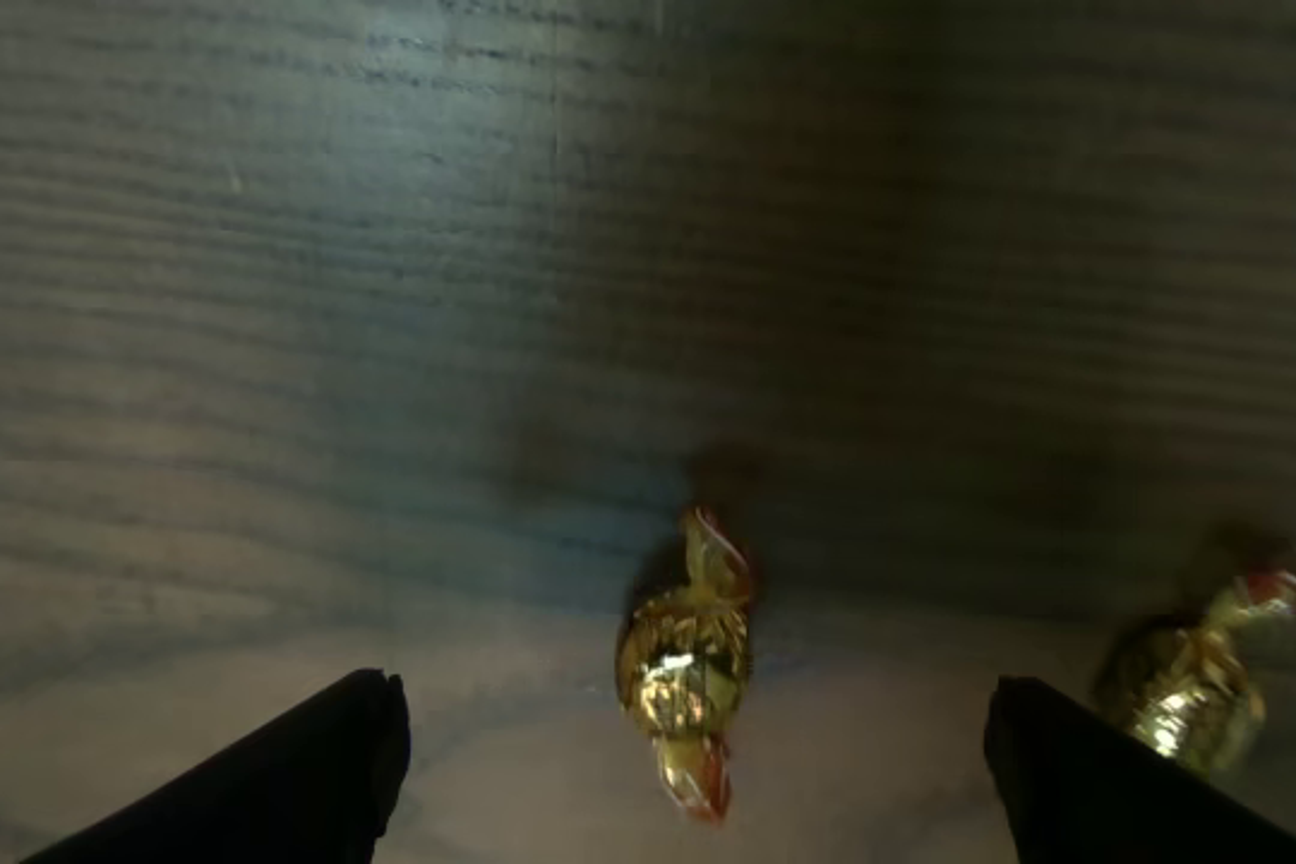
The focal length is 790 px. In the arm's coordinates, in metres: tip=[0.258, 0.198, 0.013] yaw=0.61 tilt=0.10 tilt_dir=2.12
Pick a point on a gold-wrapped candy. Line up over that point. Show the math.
Gold-wrapped candy: pixel (687, 661)
Spot straight below the gripper: (709, 610)
Error right in the picture ≈ -0.004 m
Error up in the picture ≈ -0.007 m
Picture right, in the arm's axes = (cos(yaw), sin(yaw)) = (cos(0.61), sin(0.61)) = (0.820, 0.573)
Picture up, in the arm's axes = (-sin(yaw), cos(yaw)) = (-0.573, 0.820)
Move = error right × picture right + error up × picture up = -0.004 × (0.820, 0.573) + (-0.007) × (-0.573, 0.820) = (0.001, -0.008) m
Target = tip + move = (0.258, 0.198) + (0.001, -0.008) = (0.259, 0.190) m
Distance to move = √(0.001² + (-0.008)²) = 0.008 m
Lined up already (within 0.02 m)? 0.008 < 0.02, so yes
